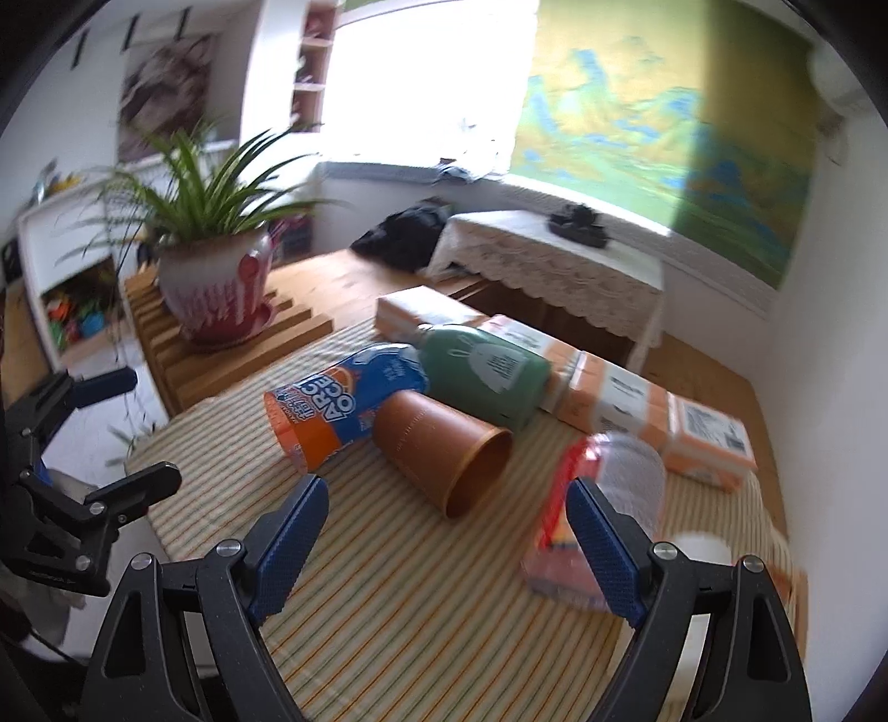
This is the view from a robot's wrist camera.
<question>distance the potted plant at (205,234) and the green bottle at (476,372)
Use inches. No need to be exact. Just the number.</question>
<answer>14</answer>
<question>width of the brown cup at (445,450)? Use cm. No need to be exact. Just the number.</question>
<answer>6</answer>
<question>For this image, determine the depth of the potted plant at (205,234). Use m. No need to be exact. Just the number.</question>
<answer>0.31</answer>
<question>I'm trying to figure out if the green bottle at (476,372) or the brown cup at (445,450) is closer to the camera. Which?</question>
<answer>brown cup</answer>
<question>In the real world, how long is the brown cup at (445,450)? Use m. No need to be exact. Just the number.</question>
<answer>0.10</answer>
